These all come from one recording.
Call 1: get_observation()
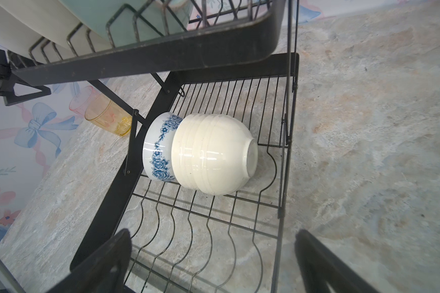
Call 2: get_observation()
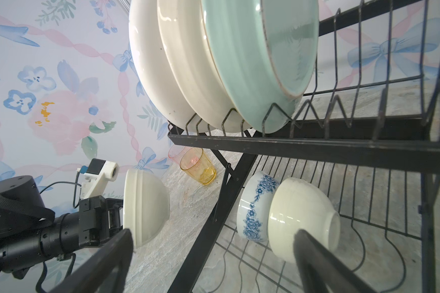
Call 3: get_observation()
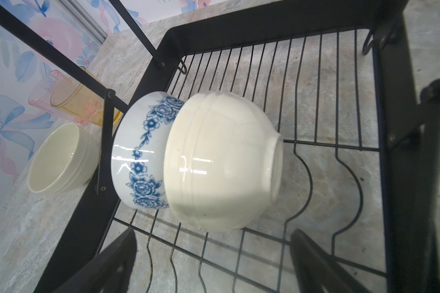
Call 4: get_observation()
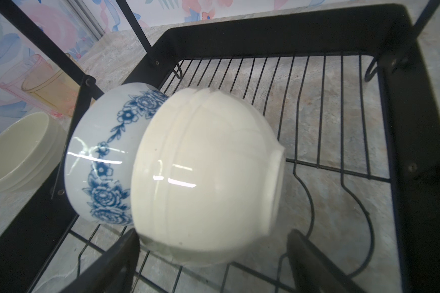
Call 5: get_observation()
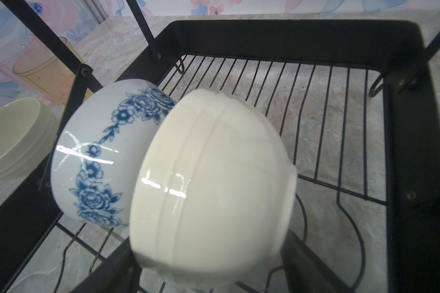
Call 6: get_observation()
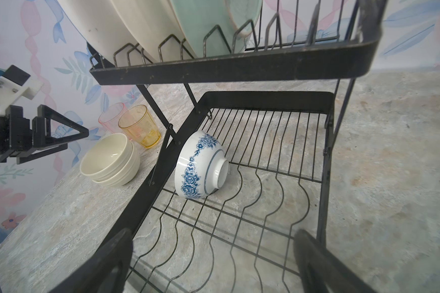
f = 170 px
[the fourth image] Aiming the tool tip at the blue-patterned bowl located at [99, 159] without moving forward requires 64 mm left and 35 mm up.
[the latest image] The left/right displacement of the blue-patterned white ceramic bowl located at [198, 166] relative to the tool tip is 18 mm left.
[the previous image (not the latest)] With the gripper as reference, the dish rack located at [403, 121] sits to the right.
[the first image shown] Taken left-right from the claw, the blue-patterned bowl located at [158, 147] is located 77 mm left.
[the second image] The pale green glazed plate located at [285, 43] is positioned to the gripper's right.
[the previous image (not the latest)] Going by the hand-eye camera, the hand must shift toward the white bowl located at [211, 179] up.
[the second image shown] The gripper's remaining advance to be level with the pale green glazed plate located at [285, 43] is 114 mm.
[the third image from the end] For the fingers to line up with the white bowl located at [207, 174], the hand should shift 2 mm left.
